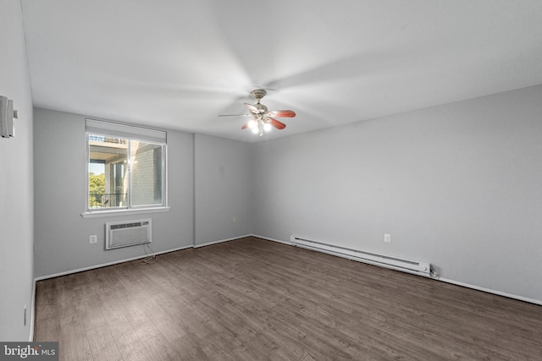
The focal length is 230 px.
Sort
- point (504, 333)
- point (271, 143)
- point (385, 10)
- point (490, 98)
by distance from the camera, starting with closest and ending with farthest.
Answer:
point (385, 10) < point (504, 333) < point (490, 98) < point (271, 143)

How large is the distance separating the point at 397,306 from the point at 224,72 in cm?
318

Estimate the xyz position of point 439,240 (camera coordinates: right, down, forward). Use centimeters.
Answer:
(244, 87, 330)

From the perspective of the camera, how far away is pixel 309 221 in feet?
16.0

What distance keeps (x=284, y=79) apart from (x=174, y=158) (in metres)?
3.19

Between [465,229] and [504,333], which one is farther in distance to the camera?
[465,229]

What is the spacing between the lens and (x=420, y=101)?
3.16m

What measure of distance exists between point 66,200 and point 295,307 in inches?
146

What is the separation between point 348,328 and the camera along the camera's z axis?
7.19 ft

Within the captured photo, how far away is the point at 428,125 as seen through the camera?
134 inches

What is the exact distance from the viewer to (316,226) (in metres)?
4.76

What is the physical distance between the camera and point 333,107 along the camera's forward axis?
3.42m

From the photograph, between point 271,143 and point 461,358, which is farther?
point 271,143

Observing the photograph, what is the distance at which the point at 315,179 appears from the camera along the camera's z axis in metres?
4.77

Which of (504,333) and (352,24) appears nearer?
(352,24)

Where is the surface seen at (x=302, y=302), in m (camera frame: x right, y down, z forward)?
(0.37, 1.44, 2.69)

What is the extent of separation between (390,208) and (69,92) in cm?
481

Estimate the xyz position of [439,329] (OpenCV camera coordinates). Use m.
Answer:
(1.61, 1.42, 2.18)

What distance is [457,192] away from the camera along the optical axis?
316 centimetres

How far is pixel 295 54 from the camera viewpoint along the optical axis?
202cm

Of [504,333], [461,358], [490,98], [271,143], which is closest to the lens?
[461,358]

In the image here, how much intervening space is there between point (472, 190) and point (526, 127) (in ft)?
2.98

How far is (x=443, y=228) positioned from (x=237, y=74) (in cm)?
346
